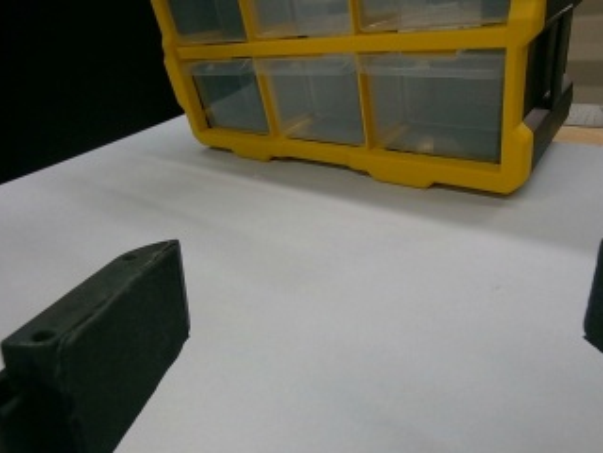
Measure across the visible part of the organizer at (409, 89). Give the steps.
Real size ≈ 41.5 cm
Edges: (178, 97), (571, 97)
Size in pixels = 571 - 178 = 393 px
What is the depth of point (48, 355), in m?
0.057
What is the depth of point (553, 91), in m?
0.329
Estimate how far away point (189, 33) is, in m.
0.431
